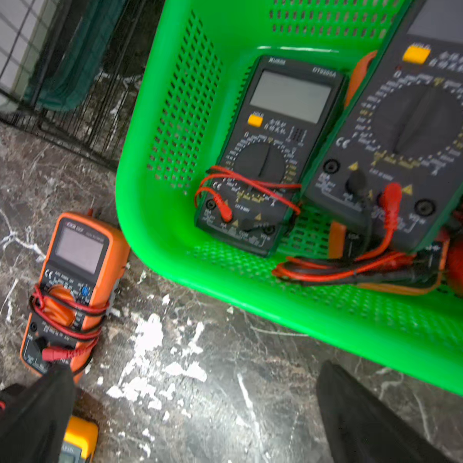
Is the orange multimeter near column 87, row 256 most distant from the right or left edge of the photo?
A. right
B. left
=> A. right
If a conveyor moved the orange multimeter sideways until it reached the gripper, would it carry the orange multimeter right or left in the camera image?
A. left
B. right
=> B. right
